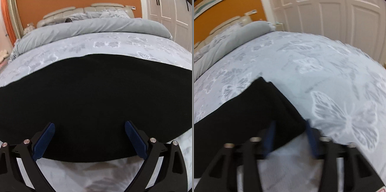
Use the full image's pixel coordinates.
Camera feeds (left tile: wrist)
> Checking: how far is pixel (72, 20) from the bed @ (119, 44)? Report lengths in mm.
1026 millimetres
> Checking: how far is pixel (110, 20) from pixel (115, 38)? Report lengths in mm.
359 millimetres
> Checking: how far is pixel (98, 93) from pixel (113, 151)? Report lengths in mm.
91 millimetres
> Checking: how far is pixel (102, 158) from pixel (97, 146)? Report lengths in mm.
17 millimetres
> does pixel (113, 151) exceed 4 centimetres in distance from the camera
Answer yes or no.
yes
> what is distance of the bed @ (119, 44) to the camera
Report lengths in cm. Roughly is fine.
35 centimetres
